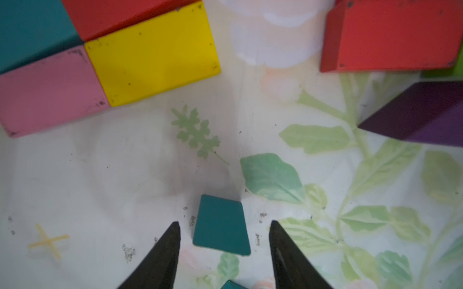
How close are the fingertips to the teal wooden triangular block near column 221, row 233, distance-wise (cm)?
Something like 0.7 cm.

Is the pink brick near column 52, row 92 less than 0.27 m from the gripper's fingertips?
yep

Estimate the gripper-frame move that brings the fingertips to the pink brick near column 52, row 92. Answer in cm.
Move 8.9 cm to the left, 7.1 cm up and 2.1 cm forward.

